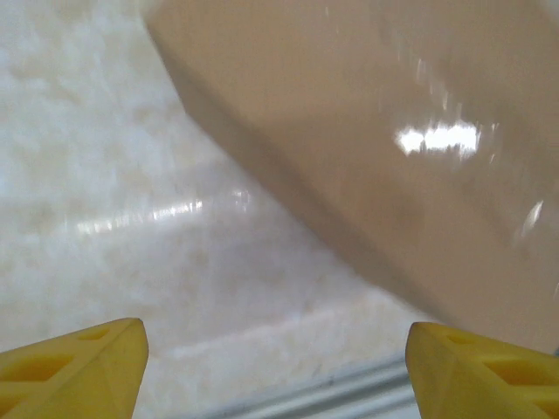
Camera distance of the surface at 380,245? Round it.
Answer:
Roughly 14 centimeters
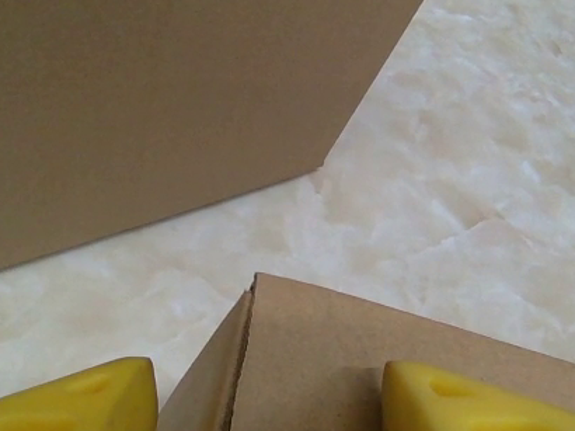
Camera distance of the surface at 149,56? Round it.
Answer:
Roughly 16 centimeters
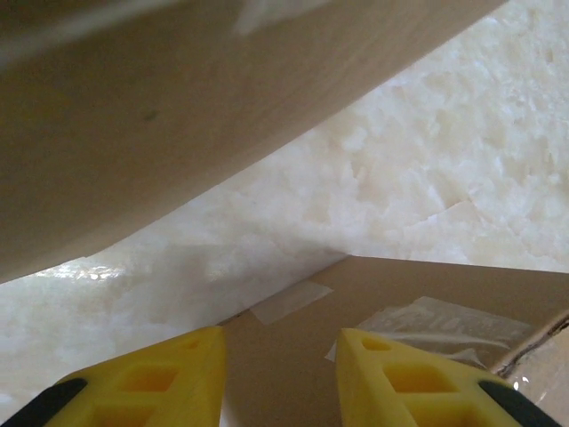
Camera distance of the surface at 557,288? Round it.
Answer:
Roughly 13 centimeters
